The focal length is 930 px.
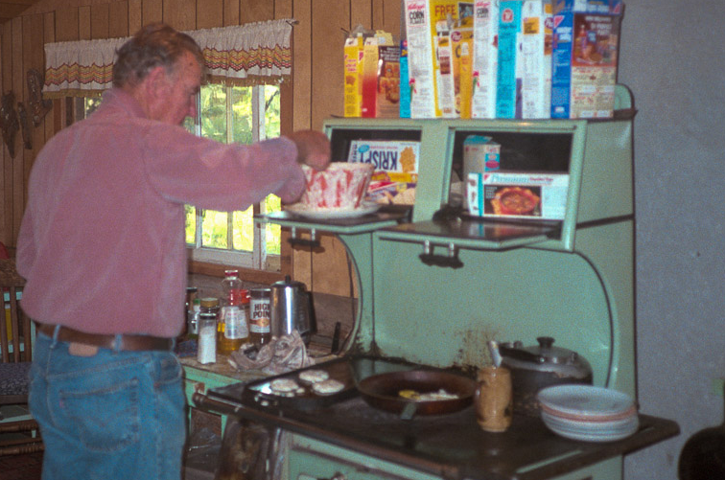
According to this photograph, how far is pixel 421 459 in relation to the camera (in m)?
1.83

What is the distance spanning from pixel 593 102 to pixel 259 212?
2207mm

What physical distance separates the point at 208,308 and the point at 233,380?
52cm

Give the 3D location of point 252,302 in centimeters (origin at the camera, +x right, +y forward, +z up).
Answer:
(-35, 291, -20)

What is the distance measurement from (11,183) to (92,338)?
3.59 meters

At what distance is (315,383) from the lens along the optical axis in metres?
2.29

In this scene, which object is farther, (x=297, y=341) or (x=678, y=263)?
(x=297, y=341)

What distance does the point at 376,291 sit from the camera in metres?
2.55

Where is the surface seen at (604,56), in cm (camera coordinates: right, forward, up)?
(52, 203, 40)

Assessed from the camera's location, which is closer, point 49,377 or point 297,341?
point 49,377

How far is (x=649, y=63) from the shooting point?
2.20 meters

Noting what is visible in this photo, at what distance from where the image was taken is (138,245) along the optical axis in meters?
1.98

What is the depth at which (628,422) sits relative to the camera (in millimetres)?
1949

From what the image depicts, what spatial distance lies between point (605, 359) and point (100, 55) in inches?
128

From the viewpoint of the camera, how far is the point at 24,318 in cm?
388

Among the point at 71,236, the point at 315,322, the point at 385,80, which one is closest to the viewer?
the point at 71,236

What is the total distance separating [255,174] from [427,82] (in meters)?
0.54

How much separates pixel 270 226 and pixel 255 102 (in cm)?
54

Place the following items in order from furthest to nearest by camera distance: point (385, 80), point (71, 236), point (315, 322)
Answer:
point (315, 322) > point (385, 80) > point (71, 236)

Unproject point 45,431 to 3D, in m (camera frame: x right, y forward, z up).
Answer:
(-0.72, 2.09, -0.44)

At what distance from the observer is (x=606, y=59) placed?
203 centimetres

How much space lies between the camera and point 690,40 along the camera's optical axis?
6.98 feet
